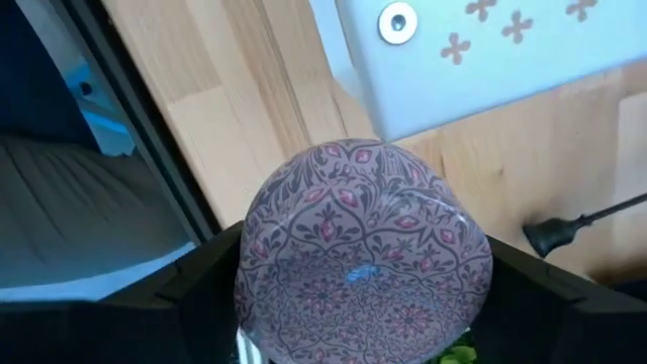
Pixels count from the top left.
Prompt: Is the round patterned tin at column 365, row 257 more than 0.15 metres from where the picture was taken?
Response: no

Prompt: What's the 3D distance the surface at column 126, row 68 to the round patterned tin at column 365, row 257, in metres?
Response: About 0.221 metres, straight-line.

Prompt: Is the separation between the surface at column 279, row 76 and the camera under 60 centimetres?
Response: yes

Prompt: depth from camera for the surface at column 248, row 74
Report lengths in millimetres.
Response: 226 millimetres, roughly.

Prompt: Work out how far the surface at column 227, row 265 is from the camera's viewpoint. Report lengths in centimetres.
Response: 7.9 centimetres, roughly.

